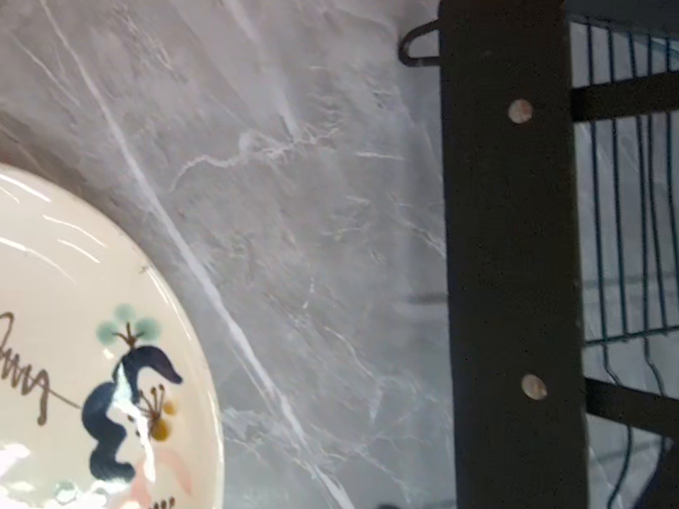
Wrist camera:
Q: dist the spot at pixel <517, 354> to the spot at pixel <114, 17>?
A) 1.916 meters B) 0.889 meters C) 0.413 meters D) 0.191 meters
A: D)
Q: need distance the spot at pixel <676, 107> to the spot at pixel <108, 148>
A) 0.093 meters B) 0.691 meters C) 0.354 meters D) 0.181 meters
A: D)
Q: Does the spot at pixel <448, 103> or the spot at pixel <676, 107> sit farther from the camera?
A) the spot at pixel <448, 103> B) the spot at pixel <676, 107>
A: A)
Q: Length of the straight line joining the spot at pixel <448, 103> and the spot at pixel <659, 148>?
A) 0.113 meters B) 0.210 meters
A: B)
